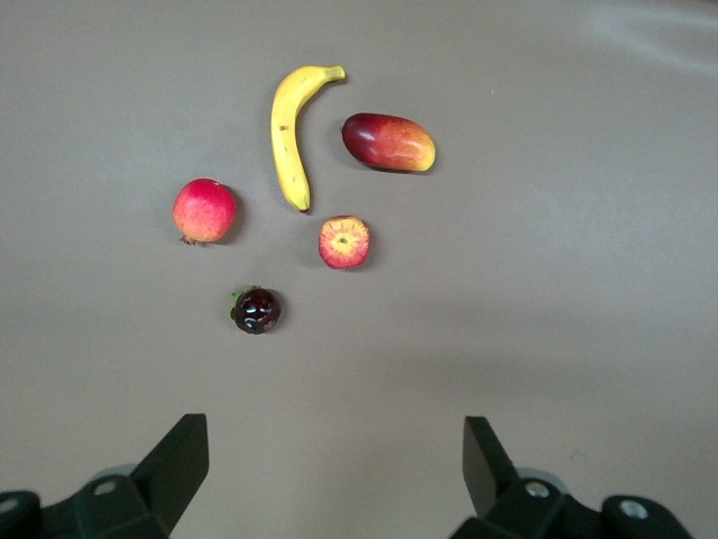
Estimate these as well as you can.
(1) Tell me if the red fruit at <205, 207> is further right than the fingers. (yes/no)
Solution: no
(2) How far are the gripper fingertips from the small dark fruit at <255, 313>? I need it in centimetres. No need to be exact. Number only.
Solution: 41
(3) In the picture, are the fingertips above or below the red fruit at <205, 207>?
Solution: below
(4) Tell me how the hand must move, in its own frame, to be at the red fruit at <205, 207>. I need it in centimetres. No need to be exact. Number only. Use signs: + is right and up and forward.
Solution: [-18, 11, 37]
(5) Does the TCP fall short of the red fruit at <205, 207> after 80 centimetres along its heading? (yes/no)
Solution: no
